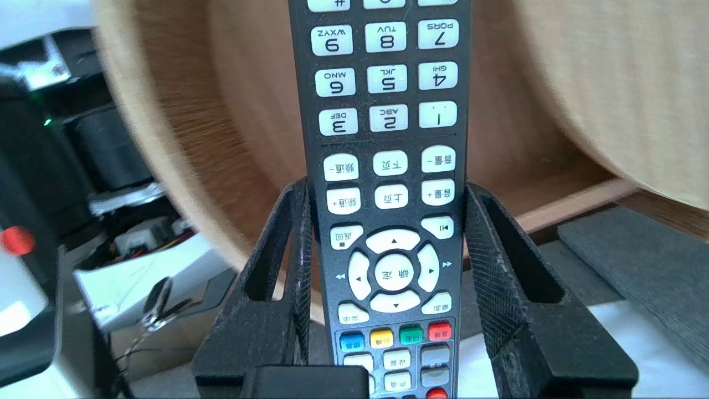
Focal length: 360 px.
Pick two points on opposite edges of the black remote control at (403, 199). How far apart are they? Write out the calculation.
True size: about 4.6 cm
Opposite edges: (312, 199), (463, 199)
Size in the image = 463 - 312 = 151 px
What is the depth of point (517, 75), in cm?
27.6
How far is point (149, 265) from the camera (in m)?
0.607
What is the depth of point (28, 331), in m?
0.252
